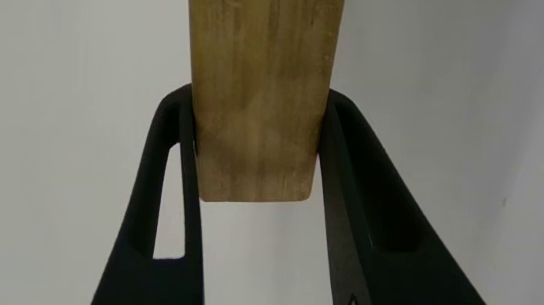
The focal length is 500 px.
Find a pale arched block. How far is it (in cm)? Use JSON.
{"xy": [266, 32], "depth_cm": 9.9}
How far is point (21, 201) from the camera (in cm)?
28.2
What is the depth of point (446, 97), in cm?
20.2
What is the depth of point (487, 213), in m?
0.23
